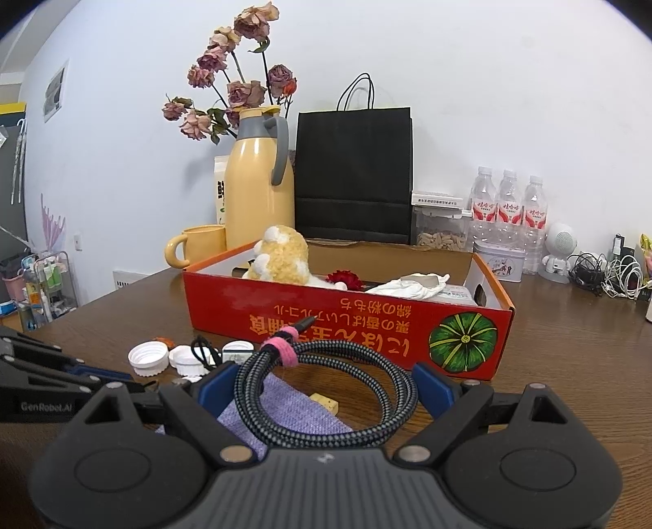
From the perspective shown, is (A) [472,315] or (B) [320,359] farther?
(A) [472,315]

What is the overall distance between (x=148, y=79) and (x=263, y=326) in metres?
1.16

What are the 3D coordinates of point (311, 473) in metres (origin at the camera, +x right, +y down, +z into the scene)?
(-0.003, 0.034, 0.049)

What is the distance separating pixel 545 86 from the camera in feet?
1.48

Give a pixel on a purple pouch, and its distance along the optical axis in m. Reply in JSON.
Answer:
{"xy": [285, 410], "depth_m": 0.188}

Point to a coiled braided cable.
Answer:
(326, 390)

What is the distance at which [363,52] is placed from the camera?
0.57 meters

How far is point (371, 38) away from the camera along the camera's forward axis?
0.55m

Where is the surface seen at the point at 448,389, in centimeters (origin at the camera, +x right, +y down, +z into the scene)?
(4.5, 3.6, 10.2)

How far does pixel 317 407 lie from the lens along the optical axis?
0.19 meters

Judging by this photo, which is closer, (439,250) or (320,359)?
(320,359)

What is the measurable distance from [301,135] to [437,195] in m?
0.32

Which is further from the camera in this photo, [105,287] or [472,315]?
[105,287]

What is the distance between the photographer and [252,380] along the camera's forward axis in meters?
0.12

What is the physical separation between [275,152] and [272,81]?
17.3 centimetres

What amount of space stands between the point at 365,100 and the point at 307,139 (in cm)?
19.0

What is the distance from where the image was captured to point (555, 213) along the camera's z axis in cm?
55.4

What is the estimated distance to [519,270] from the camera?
516 mm

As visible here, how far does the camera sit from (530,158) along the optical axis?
53.5cm
